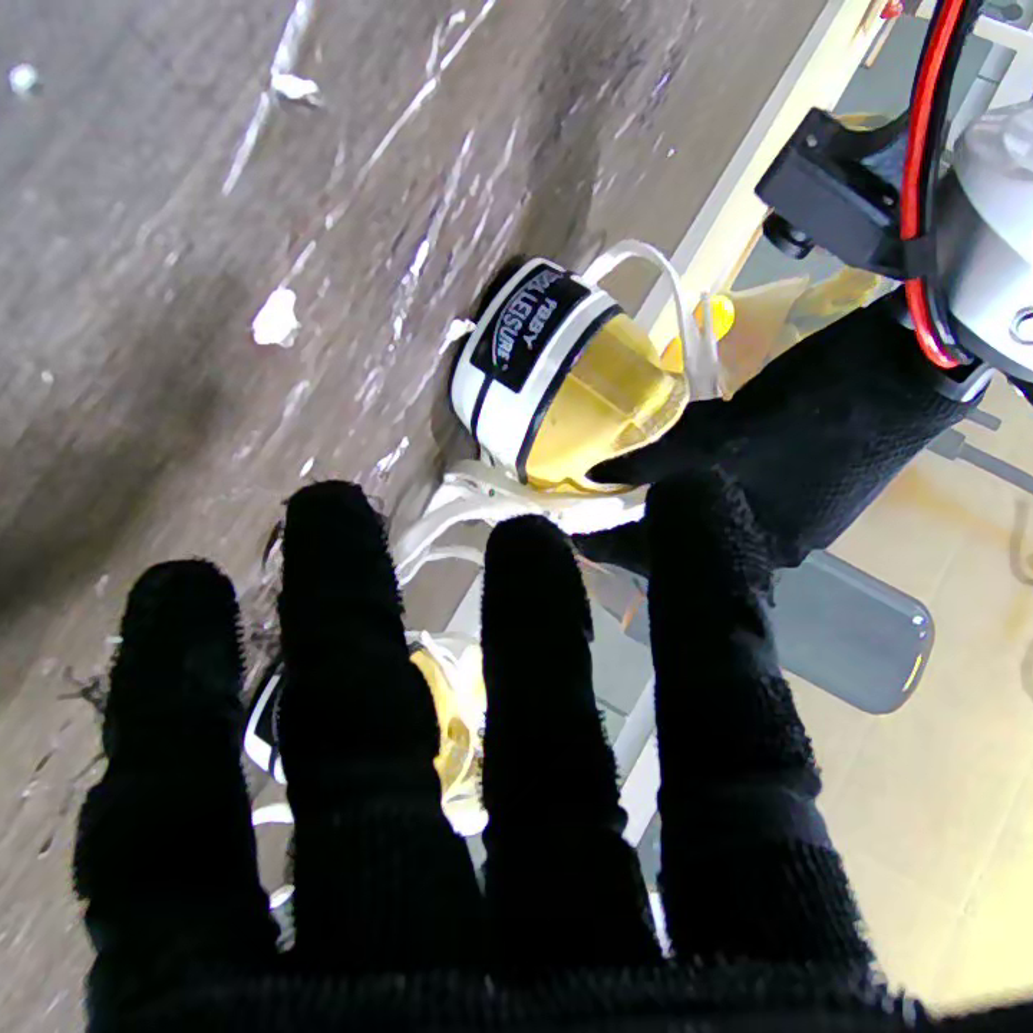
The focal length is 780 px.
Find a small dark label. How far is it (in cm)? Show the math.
Location: (544, 299)
Opposite edges: (490, 376), (564, 272)
Apparent size = √((564 − 490)² + (376 − 272)²) = 128 px
Real size ≈ 4.1 cm
Distance = focal length × real size / apparent size = 780 × 4.1 / 128 = 25.0 cm
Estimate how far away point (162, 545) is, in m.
0.16
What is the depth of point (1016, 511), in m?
0.58
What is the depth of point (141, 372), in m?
0.12
